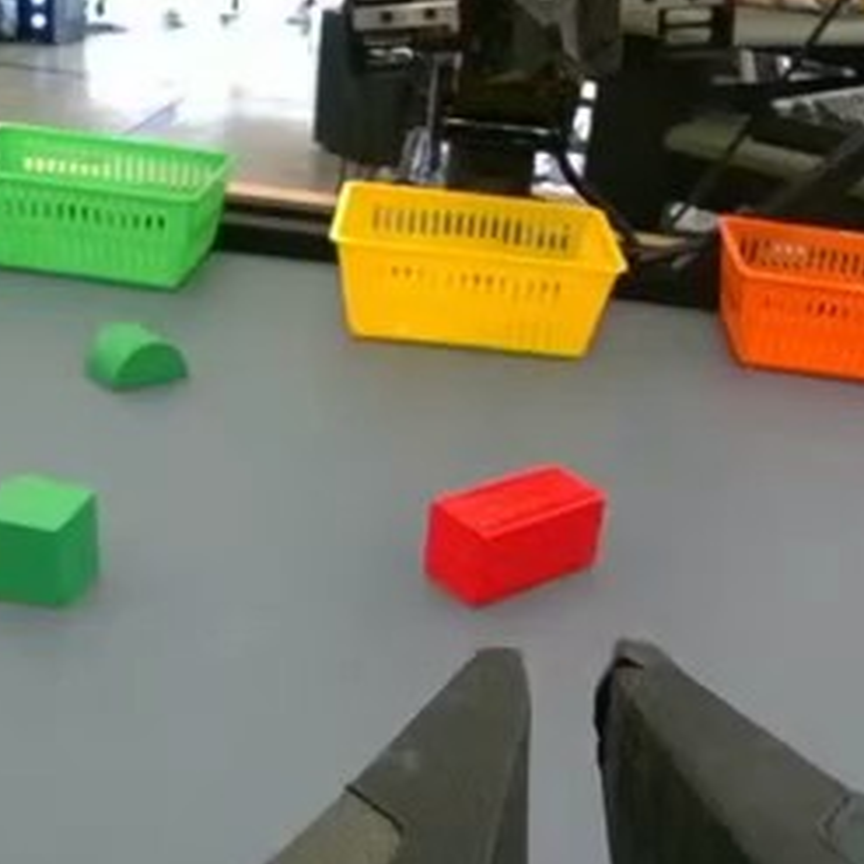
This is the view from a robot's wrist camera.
If you push the green block seen at (x=40, y=515) toward the centre of the photo, on which side of it are you, right or left? left
If a robot wrongly reported which side of the green block seen at (x=40, y=515) the red block seen at (x=512, y=533) is on, what did it report, left or right? left
